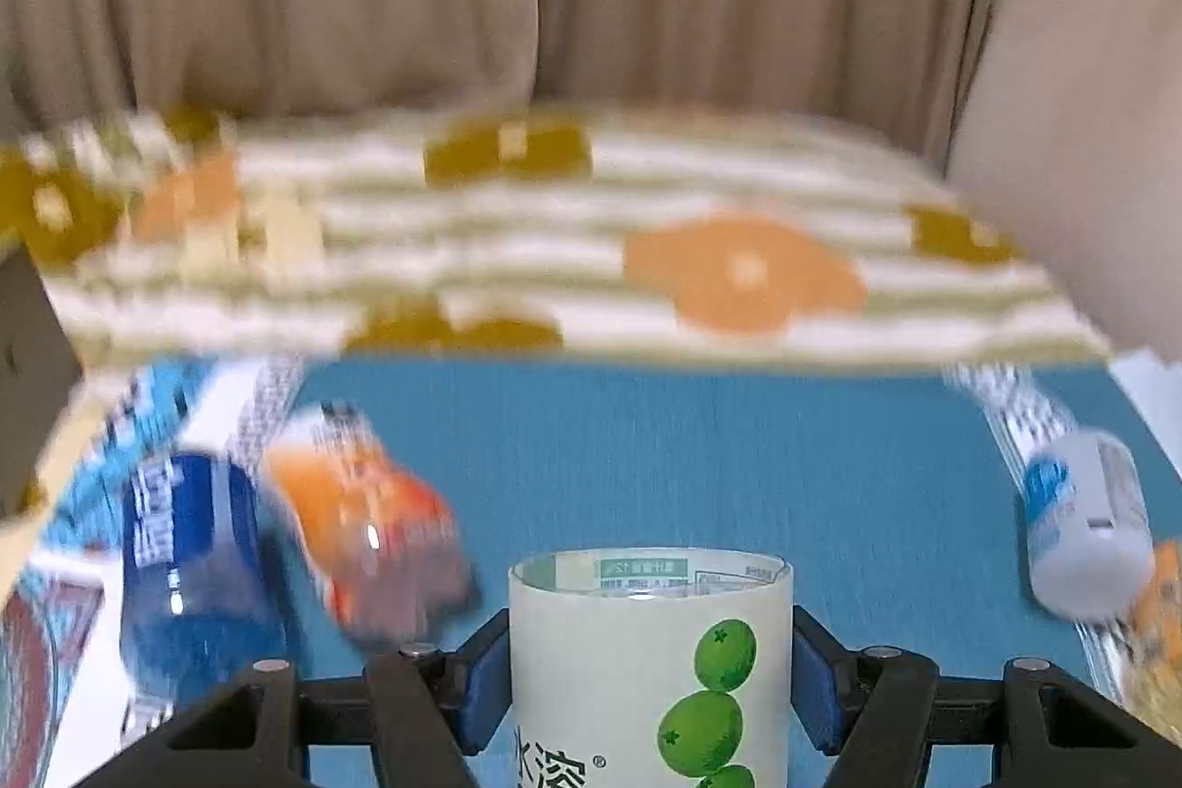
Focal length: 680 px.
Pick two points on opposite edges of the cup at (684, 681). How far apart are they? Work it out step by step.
Real size ≈ 5.2 cm
Opposite edges: (512, 681), (791, 681)
Size in the image = 791 - 512 = 279 px
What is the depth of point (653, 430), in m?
0.334
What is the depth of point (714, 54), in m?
1.189
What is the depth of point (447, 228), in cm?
81.8
